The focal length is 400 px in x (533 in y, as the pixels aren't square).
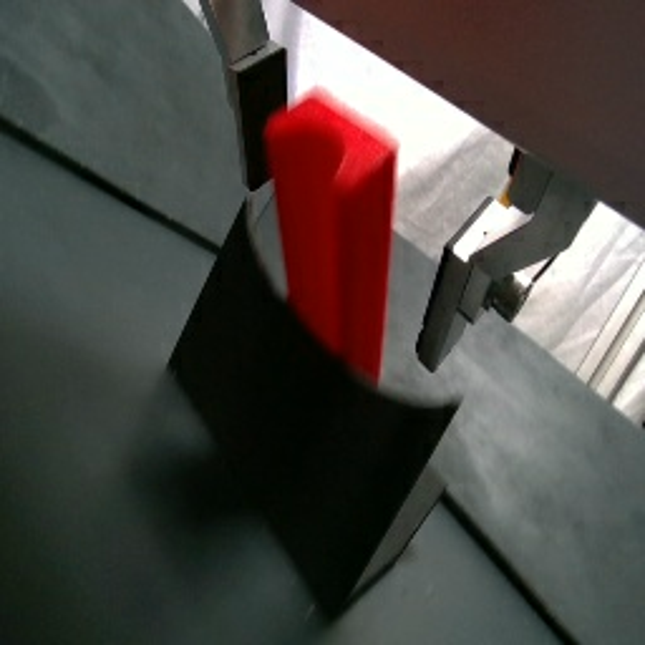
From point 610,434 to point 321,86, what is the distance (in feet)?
2.001

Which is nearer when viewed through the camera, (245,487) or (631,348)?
(245,487)

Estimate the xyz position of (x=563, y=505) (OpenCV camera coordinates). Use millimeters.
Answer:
(213, 116, 336)

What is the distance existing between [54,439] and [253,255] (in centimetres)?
9.5

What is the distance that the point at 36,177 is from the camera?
0.871 feet

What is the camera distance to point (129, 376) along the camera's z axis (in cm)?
16.7

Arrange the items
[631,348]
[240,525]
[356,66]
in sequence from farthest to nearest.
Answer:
[356,66] > [631,348] > [240,525]

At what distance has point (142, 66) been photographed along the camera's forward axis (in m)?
0.389

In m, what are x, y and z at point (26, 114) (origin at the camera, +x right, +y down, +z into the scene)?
(-0.216, -0.118, 0.293)

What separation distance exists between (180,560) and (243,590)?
2.1cm

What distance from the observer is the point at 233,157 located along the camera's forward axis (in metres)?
0.500

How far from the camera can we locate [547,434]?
375mm

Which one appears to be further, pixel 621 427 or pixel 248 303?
pixel 621 427

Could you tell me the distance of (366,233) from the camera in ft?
0.407

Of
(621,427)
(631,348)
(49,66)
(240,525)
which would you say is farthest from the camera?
(631,348)

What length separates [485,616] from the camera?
8.87 inches

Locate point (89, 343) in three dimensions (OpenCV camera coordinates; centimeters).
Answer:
(-9.5, 0.6, 16.5)

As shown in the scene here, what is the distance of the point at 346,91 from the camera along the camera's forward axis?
71.2 cm

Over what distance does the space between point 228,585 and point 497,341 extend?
396 mm

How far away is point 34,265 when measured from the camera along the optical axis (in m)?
0.181

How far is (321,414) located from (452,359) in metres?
0.302

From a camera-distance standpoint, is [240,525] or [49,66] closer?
[240,525]
